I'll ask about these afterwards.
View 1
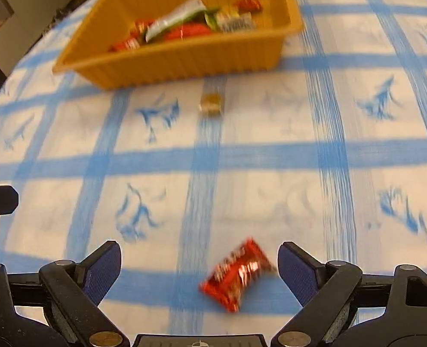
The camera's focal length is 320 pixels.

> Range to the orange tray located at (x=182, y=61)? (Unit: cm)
32.2
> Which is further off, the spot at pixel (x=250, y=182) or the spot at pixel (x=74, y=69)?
spot at pixel (x=74, y=69)
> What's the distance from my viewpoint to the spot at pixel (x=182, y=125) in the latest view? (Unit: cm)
31.7
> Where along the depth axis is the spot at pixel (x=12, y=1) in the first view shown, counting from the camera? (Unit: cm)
174.5
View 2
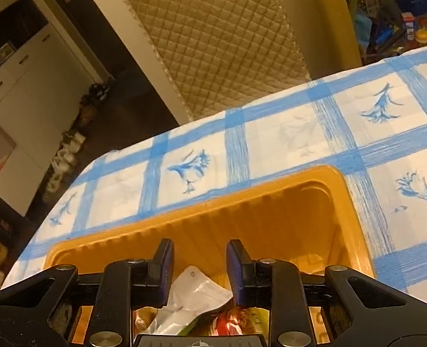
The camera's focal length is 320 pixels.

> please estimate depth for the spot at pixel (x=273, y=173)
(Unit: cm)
31.6
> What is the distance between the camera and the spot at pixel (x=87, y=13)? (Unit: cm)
257.2
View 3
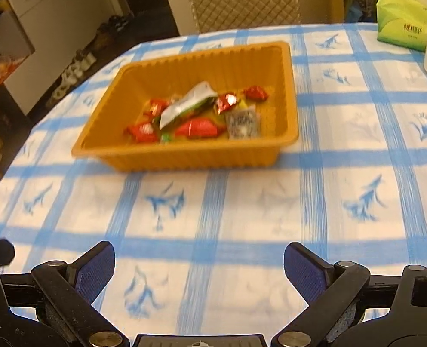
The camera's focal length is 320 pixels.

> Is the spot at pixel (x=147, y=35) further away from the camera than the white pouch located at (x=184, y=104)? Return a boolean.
True
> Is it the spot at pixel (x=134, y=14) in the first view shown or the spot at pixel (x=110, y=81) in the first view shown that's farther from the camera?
spot at pixel (x=134, y=14) in the first view shown
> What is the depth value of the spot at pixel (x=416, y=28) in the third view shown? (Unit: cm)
43.8
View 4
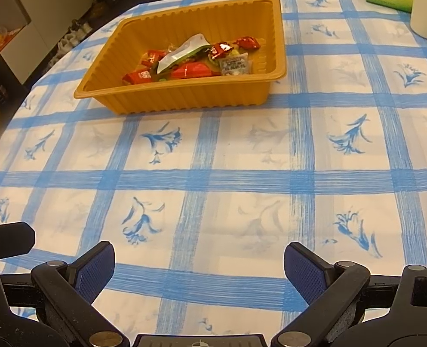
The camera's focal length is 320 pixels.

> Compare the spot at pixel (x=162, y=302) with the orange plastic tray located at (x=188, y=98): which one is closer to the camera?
spot at pixel (x=162, y=302)
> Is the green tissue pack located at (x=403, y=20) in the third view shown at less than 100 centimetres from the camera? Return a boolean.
True
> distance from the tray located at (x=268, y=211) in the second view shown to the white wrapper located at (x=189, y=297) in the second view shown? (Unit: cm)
9.2
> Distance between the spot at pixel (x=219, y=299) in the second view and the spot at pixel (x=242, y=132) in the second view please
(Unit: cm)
20.6
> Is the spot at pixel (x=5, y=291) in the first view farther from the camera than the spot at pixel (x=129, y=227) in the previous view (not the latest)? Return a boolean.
False
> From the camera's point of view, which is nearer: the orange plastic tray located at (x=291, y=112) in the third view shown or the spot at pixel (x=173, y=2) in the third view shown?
orange plastic tray located at (x=291, y=112) in the third view shown
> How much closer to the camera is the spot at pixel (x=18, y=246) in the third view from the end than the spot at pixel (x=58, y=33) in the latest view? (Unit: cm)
42.0
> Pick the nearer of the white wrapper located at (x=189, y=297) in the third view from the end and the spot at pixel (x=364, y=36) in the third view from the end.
white wrapper located at (x=189, y=297) in the third view from the end
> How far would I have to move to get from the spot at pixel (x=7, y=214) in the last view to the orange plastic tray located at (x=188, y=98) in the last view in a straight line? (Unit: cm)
30.2
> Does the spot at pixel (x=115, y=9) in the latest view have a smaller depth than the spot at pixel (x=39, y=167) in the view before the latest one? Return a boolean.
False
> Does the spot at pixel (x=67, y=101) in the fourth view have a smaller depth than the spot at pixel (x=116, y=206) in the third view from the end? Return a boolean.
False
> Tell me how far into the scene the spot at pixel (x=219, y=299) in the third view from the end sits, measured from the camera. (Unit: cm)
23.4
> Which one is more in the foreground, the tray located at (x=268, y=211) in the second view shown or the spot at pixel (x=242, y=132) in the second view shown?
tray located at (x=268, y=211) in the second view shown
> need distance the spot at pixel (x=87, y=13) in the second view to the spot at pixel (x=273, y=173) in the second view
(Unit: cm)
296.8
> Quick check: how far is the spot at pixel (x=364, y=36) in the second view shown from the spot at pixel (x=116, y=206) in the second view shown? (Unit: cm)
76.6
